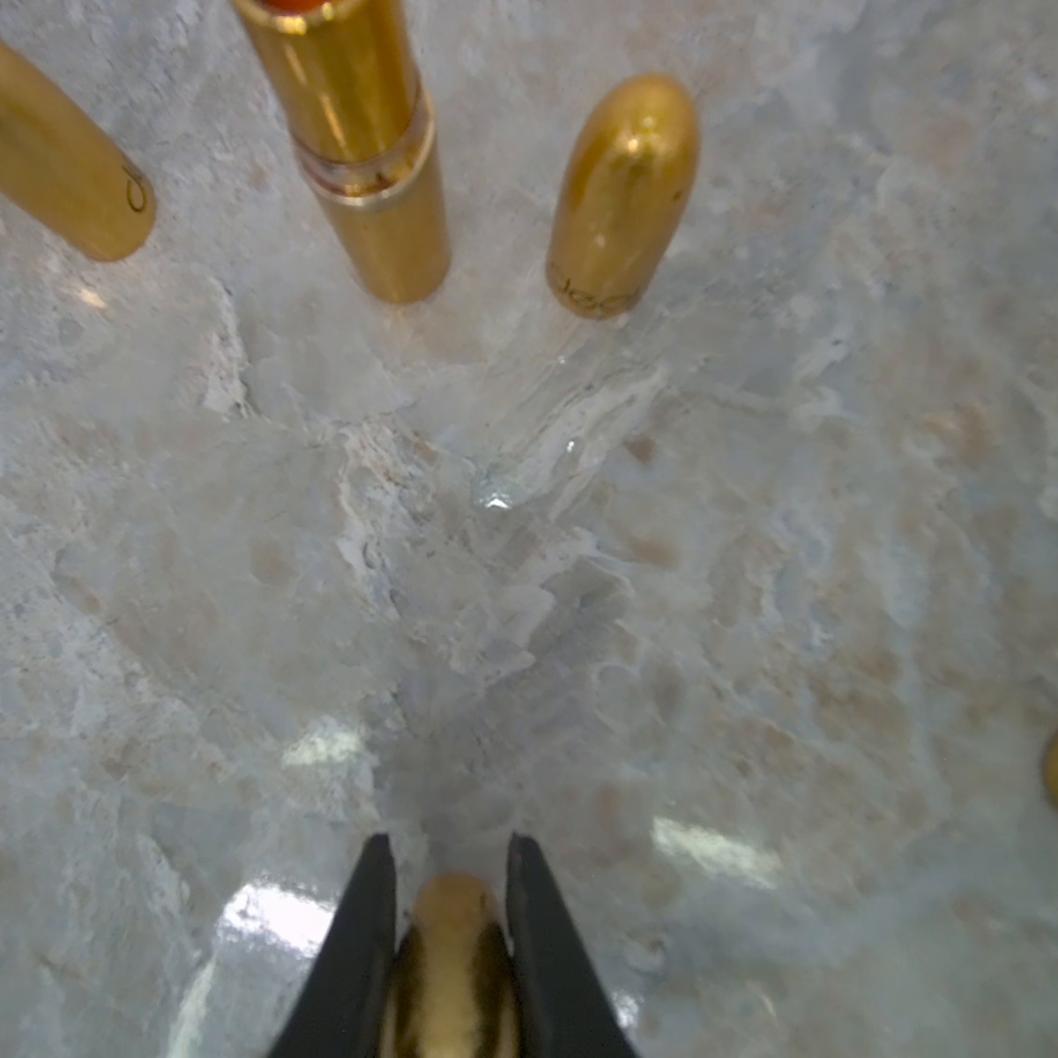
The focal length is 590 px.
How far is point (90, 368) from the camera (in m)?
0.118
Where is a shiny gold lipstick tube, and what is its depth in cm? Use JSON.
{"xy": [335, 53], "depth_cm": 6.0}
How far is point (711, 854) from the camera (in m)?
0.106
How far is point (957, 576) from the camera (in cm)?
10.5
